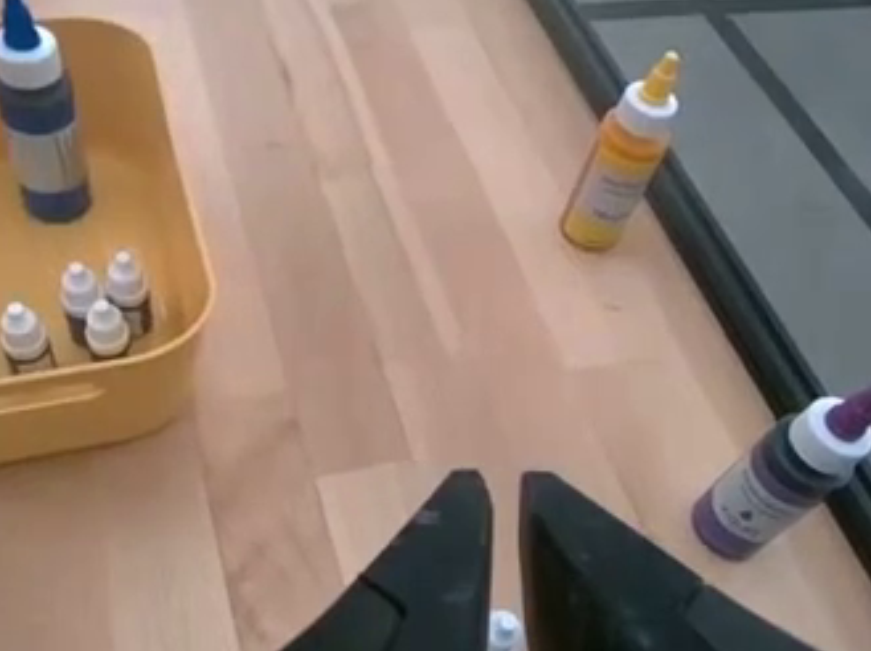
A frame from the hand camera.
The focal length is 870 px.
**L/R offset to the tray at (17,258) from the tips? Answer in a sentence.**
The lateral move that lines the hand up with the tray at (17,258) is 0.201 meters to the left.

